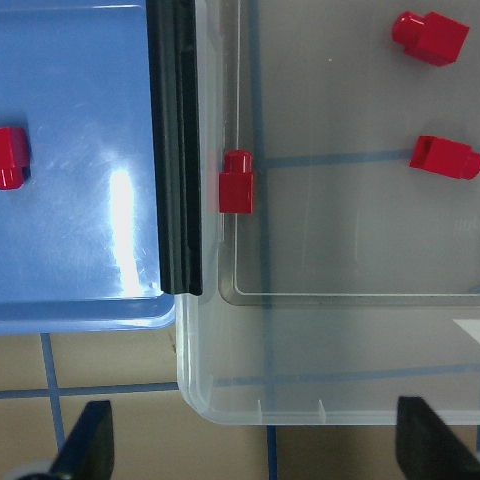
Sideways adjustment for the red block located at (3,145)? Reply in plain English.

My estimate is 20.8 cm to the left.

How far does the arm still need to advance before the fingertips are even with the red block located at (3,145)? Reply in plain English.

About 27.9 cm.

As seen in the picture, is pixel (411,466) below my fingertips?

Yes.

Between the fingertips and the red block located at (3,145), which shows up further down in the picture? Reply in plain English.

The fingertips are further down in the picture.

